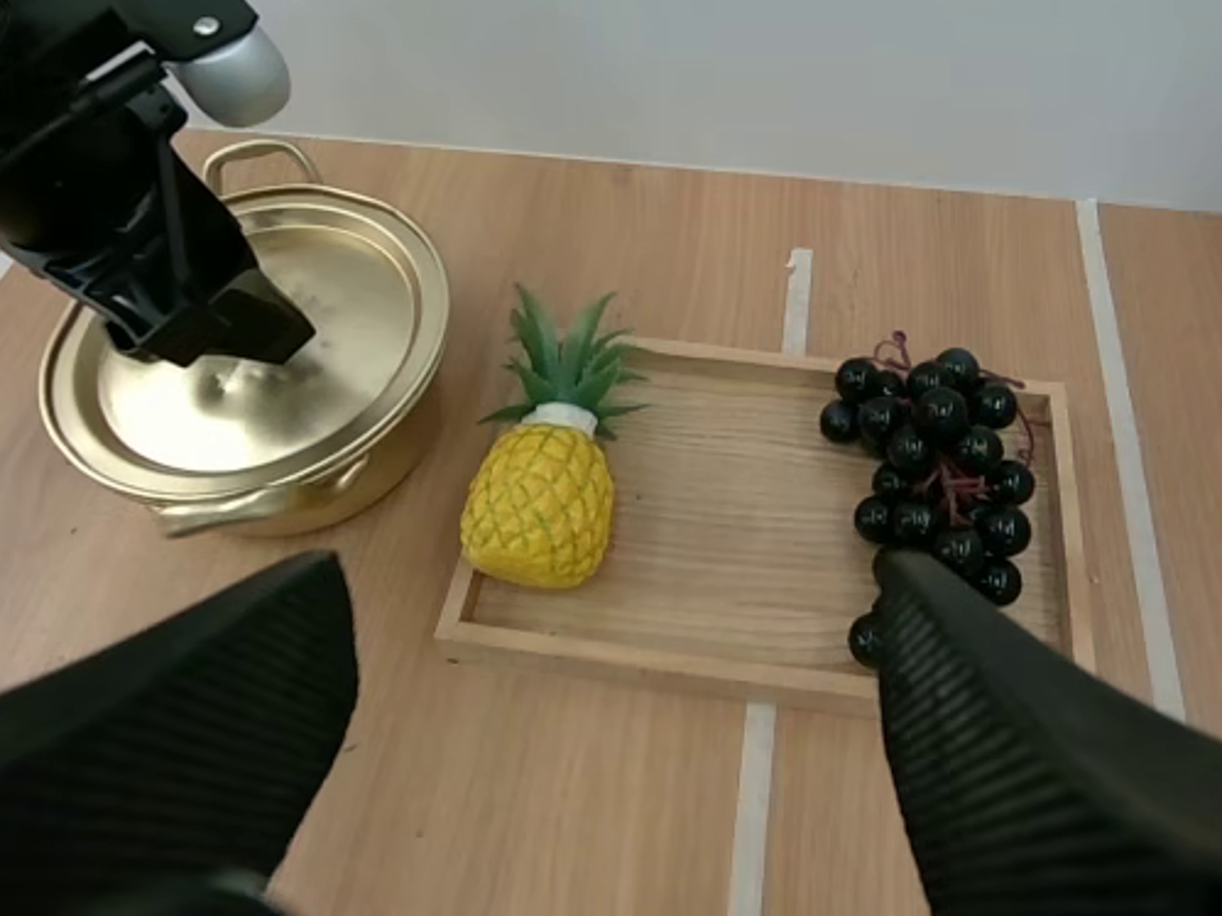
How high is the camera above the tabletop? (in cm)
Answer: 39.7 centimetres
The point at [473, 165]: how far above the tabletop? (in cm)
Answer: 0.0 centimetres
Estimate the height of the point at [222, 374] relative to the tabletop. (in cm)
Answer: 7.4 centimetres
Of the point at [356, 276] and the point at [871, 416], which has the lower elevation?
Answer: the point at [871, 416]
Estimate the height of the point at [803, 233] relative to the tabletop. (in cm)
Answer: 0.0 centimetres
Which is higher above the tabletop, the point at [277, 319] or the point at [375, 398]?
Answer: the point at [277, 319]
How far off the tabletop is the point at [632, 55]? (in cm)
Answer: 7.8 centimetres
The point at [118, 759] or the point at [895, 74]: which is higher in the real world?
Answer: the point at [118, 759]
